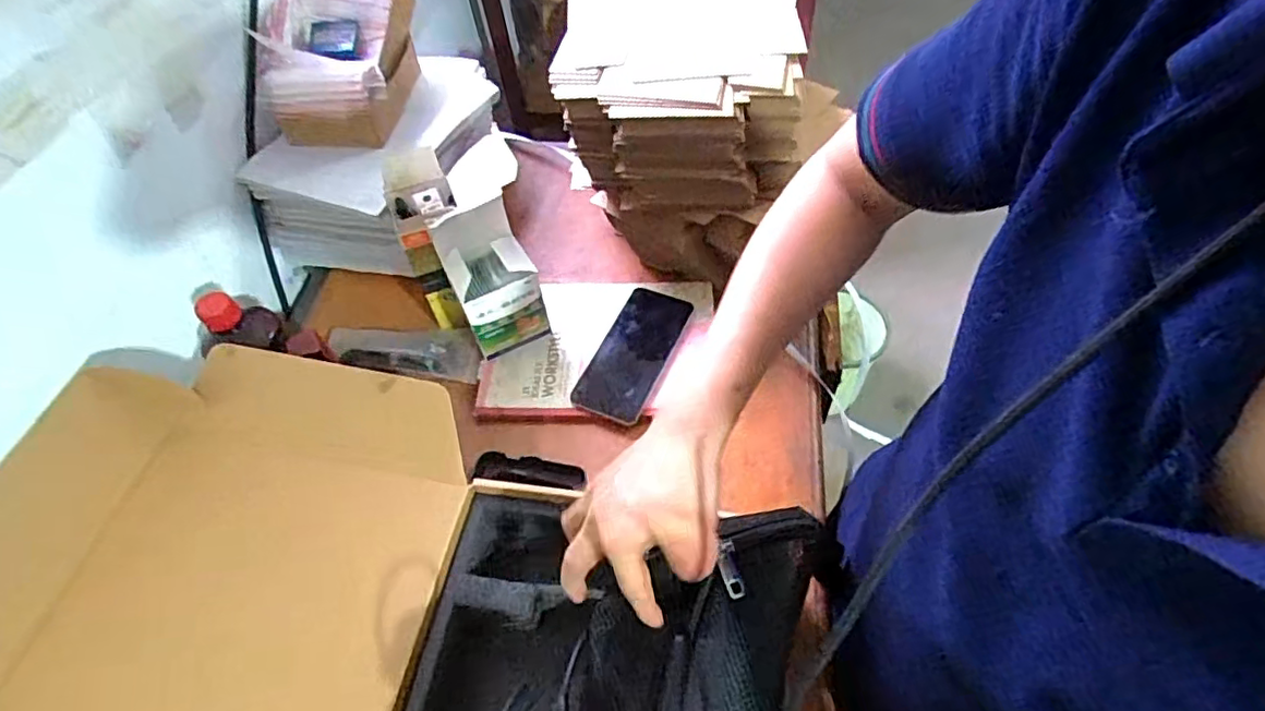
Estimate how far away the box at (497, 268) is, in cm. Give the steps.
Edges: (463, 210), (523, 343)
Physical size parallel to the image plane: about 15.3 cm
Apparent size = sqrt((523 - 463)^2 + (343 - 210)^2) = 146 px
Focal length: about 650 px
Depth = focal length * physical size / apparent size = 650 * 15.3 / 146 = 68.1 cm
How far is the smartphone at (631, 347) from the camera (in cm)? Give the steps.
Edges: (672, 296), (598, 416)
Physical size parallel to the image plane: about 15.2 cm
Apparent size = sqrt((672 - 598)^2 + (416 - 296)^2) = 141 px
Depth = focal length * physical size / apparent size = 650 * 15.2 / 141 = 70.1 cm
